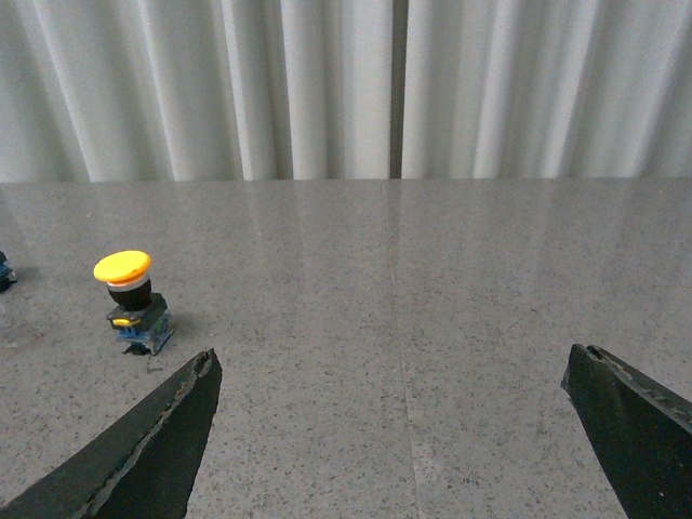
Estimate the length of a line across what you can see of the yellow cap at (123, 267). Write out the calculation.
Physical span ~ 3.8 cm
Edges: (94, 267), (148, 267)
Apparent span = 148 - 94 = 54 px
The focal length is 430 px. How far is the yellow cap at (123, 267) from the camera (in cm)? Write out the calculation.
Distance from the camera = focal length * physical span / apparent span = 430 * 3.8 / 54 = 30.3 cm
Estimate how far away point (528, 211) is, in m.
0.57
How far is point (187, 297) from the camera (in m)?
0.41
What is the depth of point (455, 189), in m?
0.65
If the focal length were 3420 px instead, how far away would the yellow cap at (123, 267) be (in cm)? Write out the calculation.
Distance from the camera = focal length * physical span / apparent span = 3420 * 3.8 / 54 = 240.7 cm
